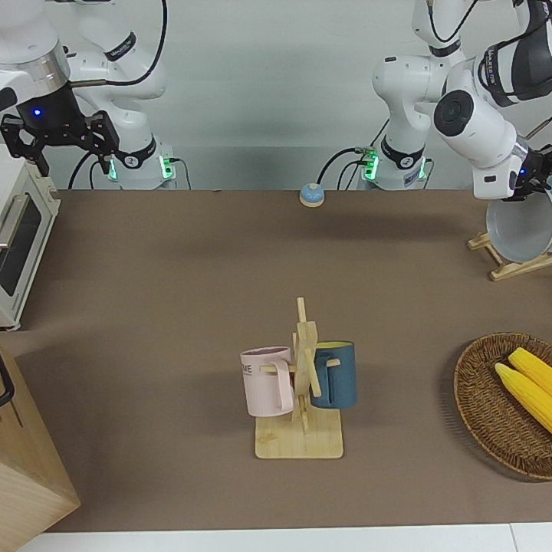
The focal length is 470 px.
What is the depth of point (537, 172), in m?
0.897
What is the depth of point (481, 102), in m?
0.733
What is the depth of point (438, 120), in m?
0.767
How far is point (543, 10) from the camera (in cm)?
72.4
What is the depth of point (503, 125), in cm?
76.5
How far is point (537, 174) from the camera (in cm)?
89.9
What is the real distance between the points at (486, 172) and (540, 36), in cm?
22.1
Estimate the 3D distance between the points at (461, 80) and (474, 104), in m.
0.071
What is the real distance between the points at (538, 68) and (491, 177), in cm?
18.7
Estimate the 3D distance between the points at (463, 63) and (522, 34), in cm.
9.6
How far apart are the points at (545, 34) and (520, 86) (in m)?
0.077
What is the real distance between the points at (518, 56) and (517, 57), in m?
0.002
